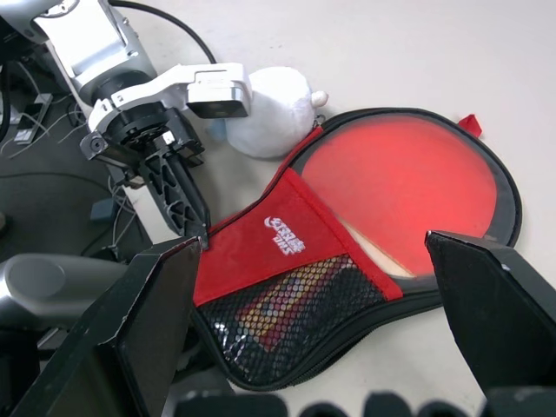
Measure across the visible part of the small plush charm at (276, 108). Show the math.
Real size ≈ 8.0 cm
Opposite edges: (250, 156), (297, 71)
Size in pixels = sqrt((297 - 250)^2 + (156 - 71)^2) = 97 px
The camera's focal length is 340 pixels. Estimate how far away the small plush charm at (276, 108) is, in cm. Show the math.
Depth = focal length * real size / size in pixels = 340 * 8.0 / 97 = 28.0 cm
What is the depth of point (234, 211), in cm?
28.3
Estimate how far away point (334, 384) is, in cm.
21.2
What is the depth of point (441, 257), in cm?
9.5
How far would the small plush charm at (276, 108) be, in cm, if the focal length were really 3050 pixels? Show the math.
Depth = focal length * real size / size in pixels = 3050 * 8.0 / 97 = 251.5 cm
